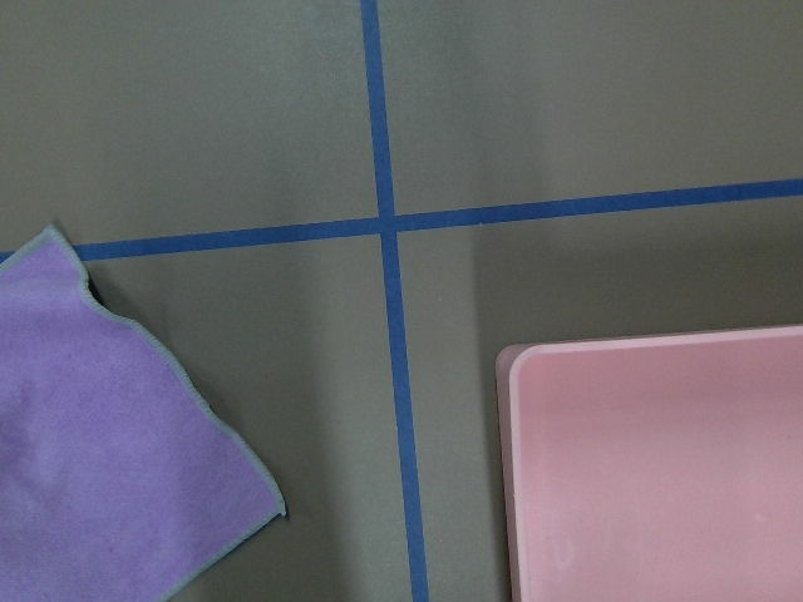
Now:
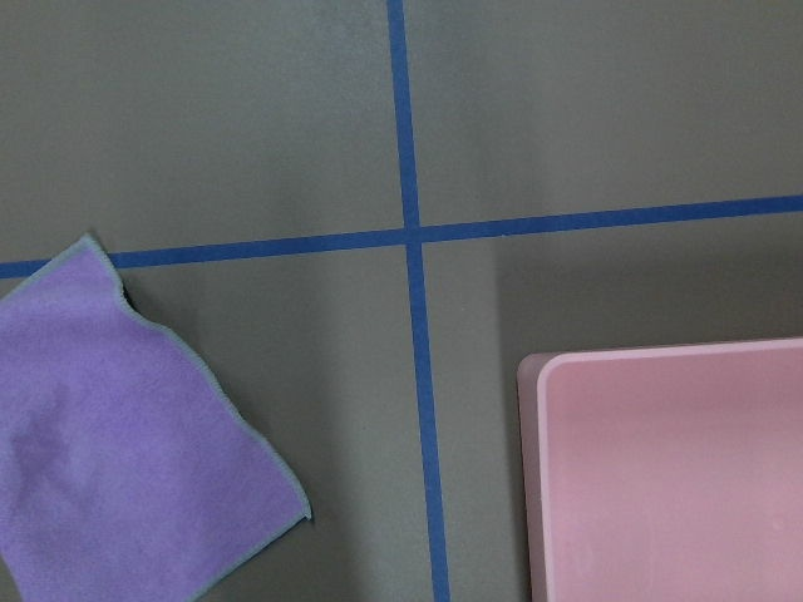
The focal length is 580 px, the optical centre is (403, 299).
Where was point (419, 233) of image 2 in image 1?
[394, 222]
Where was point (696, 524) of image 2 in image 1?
[679, 517]
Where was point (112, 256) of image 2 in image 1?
[77, 248]
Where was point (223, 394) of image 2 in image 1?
[194, 389]
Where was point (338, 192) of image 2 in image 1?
[310, 180]
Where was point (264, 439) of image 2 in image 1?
[236, 435]
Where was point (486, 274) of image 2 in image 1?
[463, 263]
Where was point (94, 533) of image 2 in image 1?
[62, 533]
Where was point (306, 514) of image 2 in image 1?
[281, 511]
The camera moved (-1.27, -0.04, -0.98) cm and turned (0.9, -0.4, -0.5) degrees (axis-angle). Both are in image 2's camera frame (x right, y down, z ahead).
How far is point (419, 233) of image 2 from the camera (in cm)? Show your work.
In image 1: (394, 222)
Lens distortion: small
Corrected for the turn = (394, 222) rotated by (-0.9, 0.4, 0.5) degrees = (399, 231)
Parallax in x = 399 − 419 = -20 px
Pixels from centre = 399 − 403 = -4 px
Depth = (focal length × move right − pixels from centre × move ahead) ÷ parallax = (580 × (-1.27) − (-4) × (-0.98)) ÷ (-20) = (-736.6 − 3.92) ÷ (-20) = -740.52 ÷ (-20) = 37.0 cm
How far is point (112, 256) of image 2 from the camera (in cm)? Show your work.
In image 1: (77, 248)
Lens distortion: small
Corrected for the turn = (77, 248) rotated by (-0.9, 0.4, 0.5) degrees = (83, 255)
Parallax in x = 83 − 112 = -29 px
Pixels from centre = 83 − 403 = -320 px
Depth = (focal length × move right − pixels from centre × move ahead) ÷ parallax = (580 × (-1.27) − (-320) × (-0.98)) ÷ (-29) = (-736.6 − 313.6) ÷ (-29) = -1050.2 ÷ (-29) = 36.2 cm
